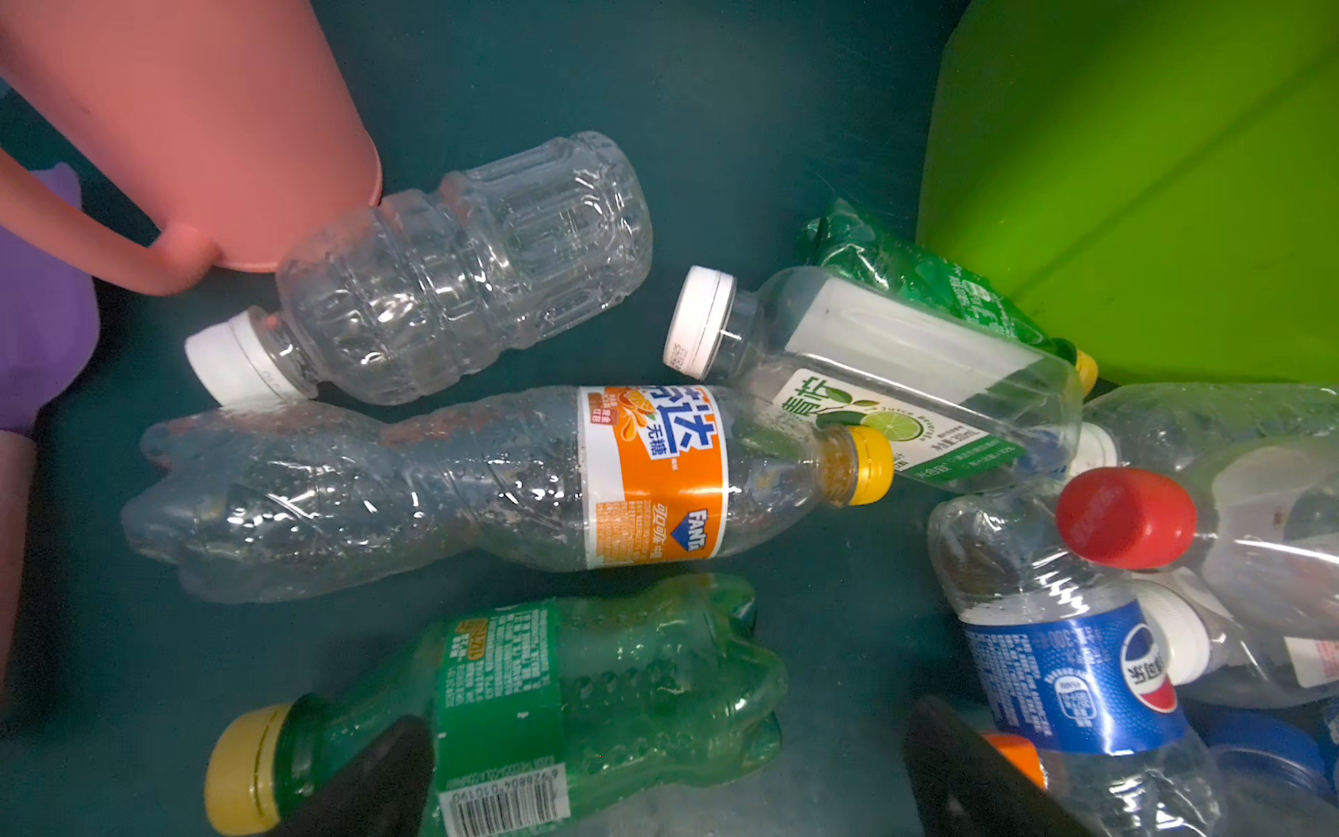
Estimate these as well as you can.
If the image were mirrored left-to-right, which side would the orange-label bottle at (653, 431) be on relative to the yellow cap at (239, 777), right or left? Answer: left
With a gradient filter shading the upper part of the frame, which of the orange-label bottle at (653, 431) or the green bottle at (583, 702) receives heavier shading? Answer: the orange-label bottle
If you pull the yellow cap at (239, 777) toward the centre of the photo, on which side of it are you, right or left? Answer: right
